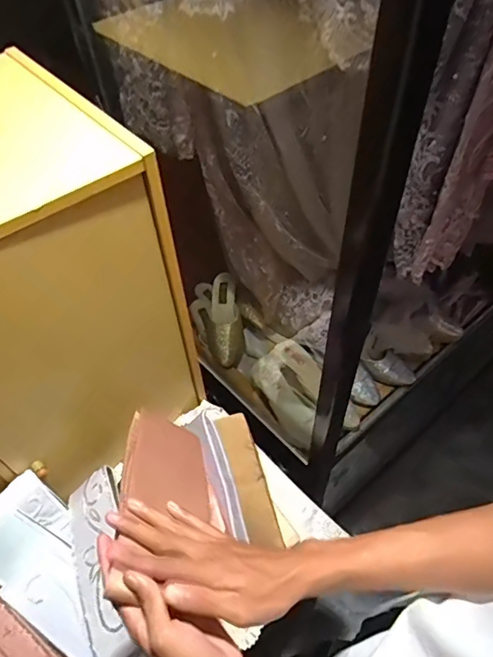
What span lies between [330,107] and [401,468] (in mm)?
1137

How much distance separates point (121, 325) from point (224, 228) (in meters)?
0.272

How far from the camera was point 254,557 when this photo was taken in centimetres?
41.2

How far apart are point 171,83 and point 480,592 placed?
754 mm

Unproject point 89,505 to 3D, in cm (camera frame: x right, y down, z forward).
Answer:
(-25.2, 28.7, 76.5)

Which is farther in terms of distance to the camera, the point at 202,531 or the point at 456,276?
the point at 456,276

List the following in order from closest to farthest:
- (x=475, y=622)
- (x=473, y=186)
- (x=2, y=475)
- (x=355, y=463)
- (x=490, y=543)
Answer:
1. (x=475, y=622)
2. (x=490, y=543)
3. (x=473, y=186)
4. (x=2, y=475)
5. (x=355, y=463)

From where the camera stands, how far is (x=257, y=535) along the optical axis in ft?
2.667

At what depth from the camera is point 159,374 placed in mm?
916

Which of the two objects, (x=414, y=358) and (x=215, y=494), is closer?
(x=215, y=494)

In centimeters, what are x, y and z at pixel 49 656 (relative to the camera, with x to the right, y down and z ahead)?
(-26.9, 45.0, 63.9)

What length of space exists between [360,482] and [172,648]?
1.144 meters

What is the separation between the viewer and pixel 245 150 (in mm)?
785

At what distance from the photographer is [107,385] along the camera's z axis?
2.866ft

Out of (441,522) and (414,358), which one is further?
(414,358)

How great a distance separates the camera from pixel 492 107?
563mm

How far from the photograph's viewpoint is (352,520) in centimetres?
140.8

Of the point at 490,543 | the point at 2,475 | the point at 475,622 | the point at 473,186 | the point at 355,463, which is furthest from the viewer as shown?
the point at 355,463

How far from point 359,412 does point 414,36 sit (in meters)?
0.804

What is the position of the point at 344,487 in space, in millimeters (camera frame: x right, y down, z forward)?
(292, 473, 1408)

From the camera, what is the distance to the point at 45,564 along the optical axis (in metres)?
0.721

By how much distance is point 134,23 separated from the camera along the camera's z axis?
0.649m

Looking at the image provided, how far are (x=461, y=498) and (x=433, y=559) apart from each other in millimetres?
1209
